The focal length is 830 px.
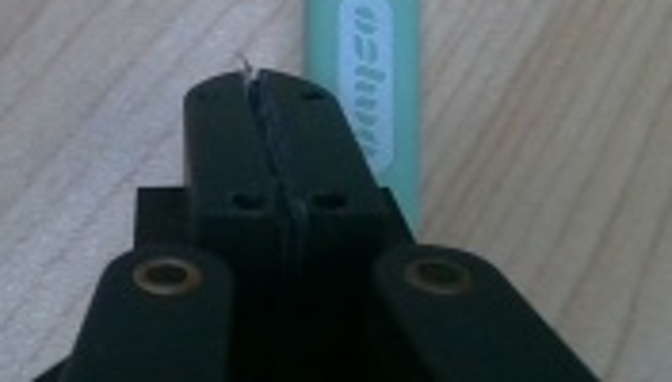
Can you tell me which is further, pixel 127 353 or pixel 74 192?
pixel 74 192

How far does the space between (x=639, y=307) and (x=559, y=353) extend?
0.177 ft

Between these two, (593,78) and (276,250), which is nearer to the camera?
(276,250)

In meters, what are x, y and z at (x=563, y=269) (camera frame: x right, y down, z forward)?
(0.028, 0.010, 0.117)

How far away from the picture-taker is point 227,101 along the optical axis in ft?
0.303

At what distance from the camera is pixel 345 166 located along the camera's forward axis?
0.083 meters

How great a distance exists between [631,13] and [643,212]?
2.7cm

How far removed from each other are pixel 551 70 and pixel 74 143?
0.066 metres

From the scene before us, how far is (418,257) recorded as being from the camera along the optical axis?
77 millimetres

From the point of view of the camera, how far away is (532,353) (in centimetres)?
6.7

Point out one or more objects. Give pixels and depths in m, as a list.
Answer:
- teal handle (360, 43): 0.107 m

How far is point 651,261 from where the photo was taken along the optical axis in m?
0.118

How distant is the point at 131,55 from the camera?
4.45 inches

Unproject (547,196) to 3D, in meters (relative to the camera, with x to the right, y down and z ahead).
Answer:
(0.027, 0.000, 0.118)

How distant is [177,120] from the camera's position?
11.3cm

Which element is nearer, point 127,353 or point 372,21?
point 127,353

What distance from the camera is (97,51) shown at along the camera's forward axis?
11.3 centimetres

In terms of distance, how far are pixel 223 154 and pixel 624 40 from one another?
0.065m
